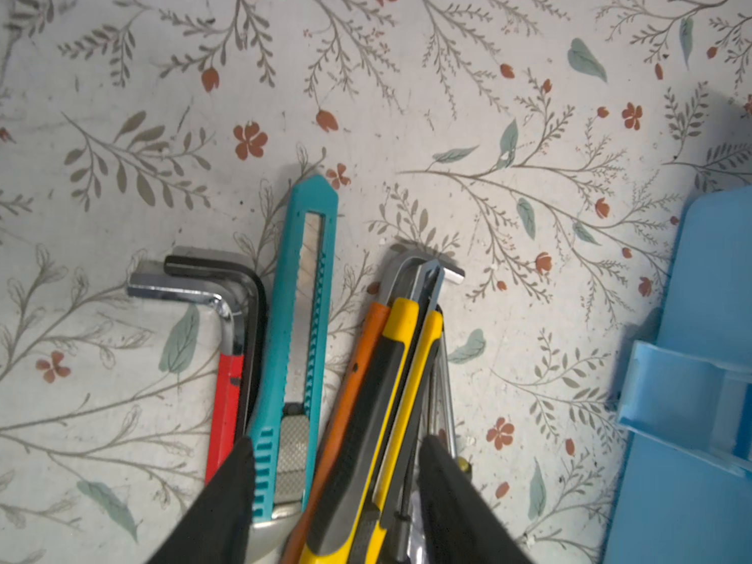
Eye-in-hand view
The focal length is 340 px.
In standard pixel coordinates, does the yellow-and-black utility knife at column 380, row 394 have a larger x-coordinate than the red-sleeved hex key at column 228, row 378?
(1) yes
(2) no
1

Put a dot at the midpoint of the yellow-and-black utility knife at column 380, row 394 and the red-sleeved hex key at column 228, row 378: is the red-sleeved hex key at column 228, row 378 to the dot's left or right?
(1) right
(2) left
2

